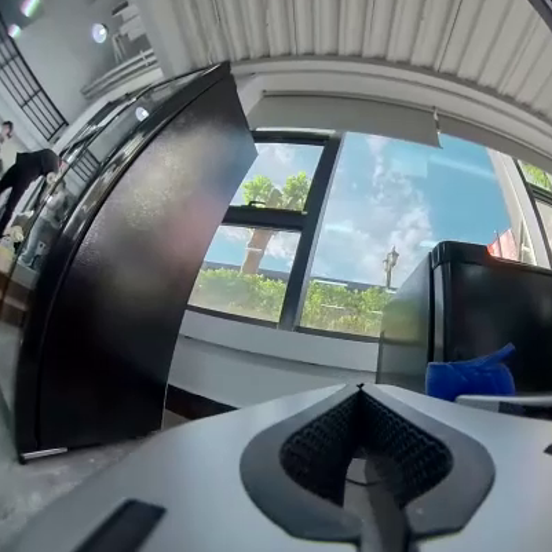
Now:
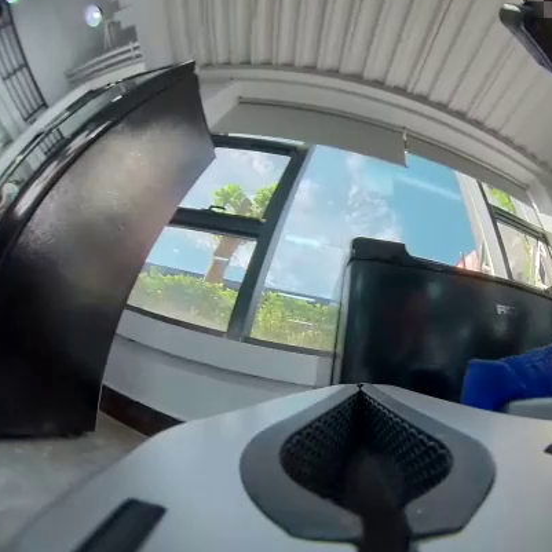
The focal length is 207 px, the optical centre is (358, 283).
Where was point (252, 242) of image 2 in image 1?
[289, 233]
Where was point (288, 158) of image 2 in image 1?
[321, 148]
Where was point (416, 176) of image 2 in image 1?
[450, 157]
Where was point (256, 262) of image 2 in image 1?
[303, 253]
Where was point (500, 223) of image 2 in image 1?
[537, 202]
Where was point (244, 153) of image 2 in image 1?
[270, 146]
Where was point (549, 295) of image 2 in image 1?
out of view
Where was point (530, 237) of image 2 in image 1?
out of view
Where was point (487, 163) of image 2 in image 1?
[522, 139]
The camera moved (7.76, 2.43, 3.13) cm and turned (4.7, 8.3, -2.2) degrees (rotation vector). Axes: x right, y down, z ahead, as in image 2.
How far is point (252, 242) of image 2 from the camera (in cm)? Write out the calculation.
In image 1: (289, 233)
Lens distortion: too large to triangulate
Depth by eye ≈ 112.5 cm
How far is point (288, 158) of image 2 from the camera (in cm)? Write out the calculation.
In image 1: (321, 148)
Lens distortion: too large to triangulate
Depth by eye ≈ 145.5 cm
